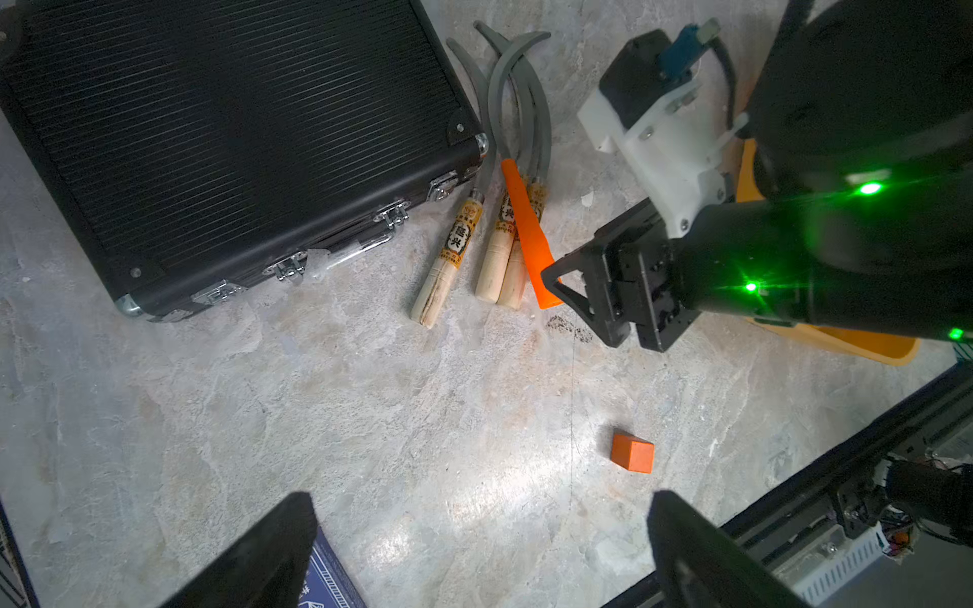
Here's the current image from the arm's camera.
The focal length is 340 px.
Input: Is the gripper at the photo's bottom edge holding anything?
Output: No, nothing is visible between its two blurry dark fingers.
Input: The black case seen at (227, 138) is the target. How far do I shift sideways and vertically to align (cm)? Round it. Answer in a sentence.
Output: It needs 18 centimeters to the left and 8 centimeters up.
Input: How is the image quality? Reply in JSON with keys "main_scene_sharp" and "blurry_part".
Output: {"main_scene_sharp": true, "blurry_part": "gripper fingers at the bottom edge"}
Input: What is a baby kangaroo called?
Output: A joey
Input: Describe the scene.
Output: A black ridged case with metal latches lies on a pale, marbled surface beside several curved tools, most with wooden handles and one with an orange handle. A dark robot arm with green lights reaches in from the right, above a yellow-orange container. A small orange block sits alone lower down, and two blurry gripper fingers show at the bottom edge.
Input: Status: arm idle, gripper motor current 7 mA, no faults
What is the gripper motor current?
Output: The gripper motor current is 7 mA.
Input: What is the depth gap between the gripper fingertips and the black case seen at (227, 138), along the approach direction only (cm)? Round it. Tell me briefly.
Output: 21 centimeters in the pointing direction.
